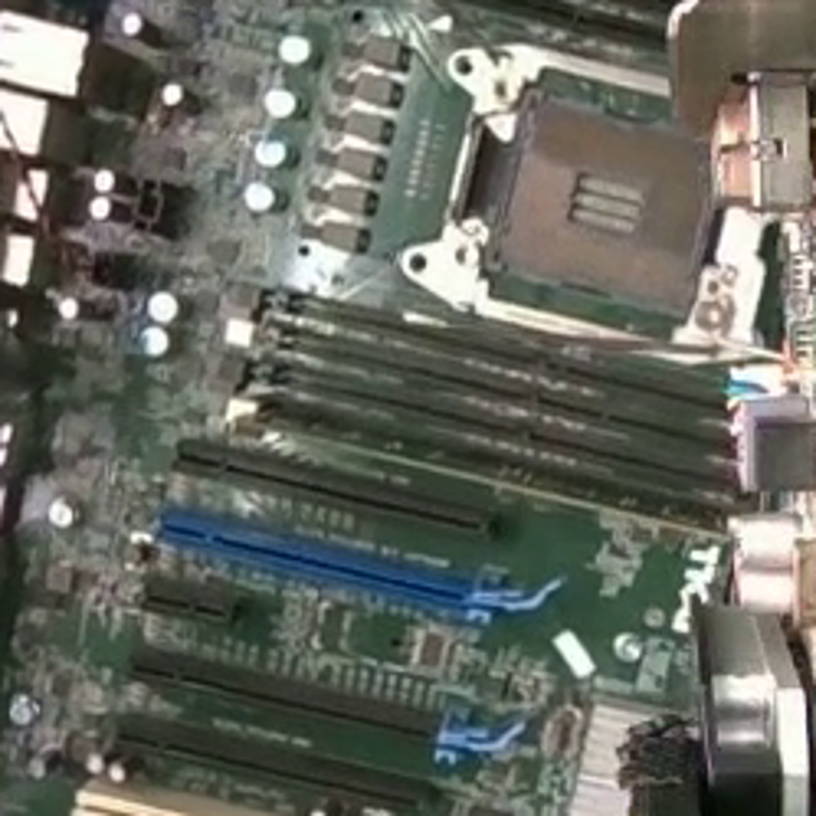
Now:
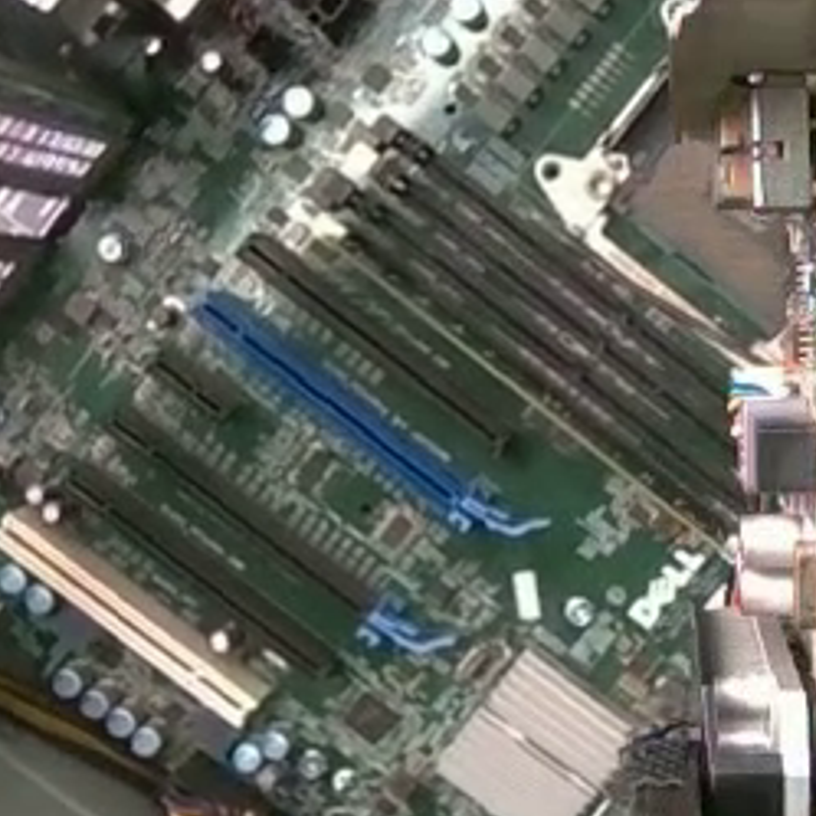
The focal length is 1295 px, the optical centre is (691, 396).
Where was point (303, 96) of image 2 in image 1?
[166, 300]
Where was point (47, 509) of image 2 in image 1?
[112, 771]
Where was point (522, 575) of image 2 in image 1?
[561, 637]
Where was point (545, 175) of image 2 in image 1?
[414, 269]
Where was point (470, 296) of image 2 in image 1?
[397, 409]
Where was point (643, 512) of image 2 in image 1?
[645, 532]
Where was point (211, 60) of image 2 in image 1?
[68, 307]
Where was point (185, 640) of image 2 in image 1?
out of view
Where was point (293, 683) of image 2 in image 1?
out of view
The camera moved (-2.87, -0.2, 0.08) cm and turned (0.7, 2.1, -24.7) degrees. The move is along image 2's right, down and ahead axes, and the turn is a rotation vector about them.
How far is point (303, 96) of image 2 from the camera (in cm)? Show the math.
Match in image 1: (166, 300)
Lens distortion: small
Corrected for the turn = (166, 300) rotated by (-0.7, -2.1, 24.7) degrees = (199, 91)
Parallax in x = 199 − 303 = -104 px
Pixels from centre = 199 − 691 = -492 px
Depth = (focal length × move right − pixels from centre × move ahead) ÷ parallax = (1295 × (-2.87) − (-492) × 0.08) ÷ (-104) = (-3716.65 − (-39.36)) ÷ (-104) = -3677.29 ÷ (-104) = 35.4 cm
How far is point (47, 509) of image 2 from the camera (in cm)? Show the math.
Match in image 1: (112, 771)
Lens distortion: small
Corrected for the turn = (112, 771) rotated by (-0.7, -2.1, 24.7) degrees = (-56, 502)
Parallax in x = -56 − 47 = -103 px
Pixels from centre = -56 − 691 = -747 px
Depth = (focal length × move right − pixels from centre × move ahead) ÷ parallax = (1295 × (-2.87) − (-747) × 0.08) ÷ (-103) = (-3716.65 − (-59.76)) ÷ (-103) = -3656.89 ÷ (-103) = 35.5 cm
